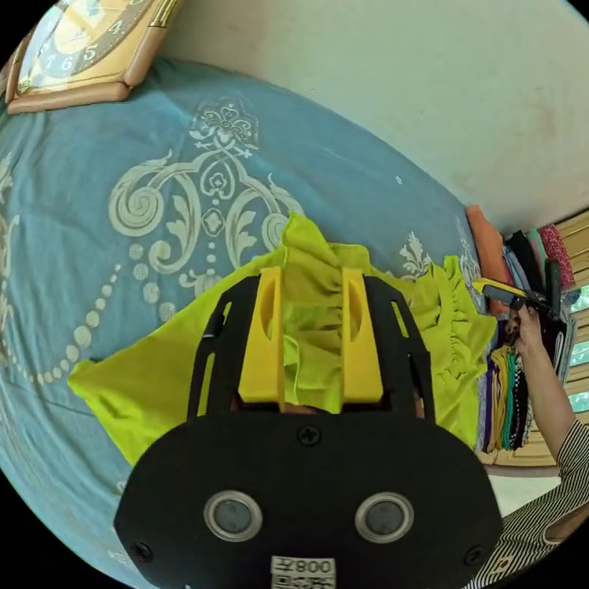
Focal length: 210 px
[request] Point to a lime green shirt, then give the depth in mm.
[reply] (149,375), 141 millimeters
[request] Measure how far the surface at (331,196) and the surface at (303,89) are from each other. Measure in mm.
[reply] 261 millimeters
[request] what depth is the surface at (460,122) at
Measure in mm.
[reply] 287 millimeters
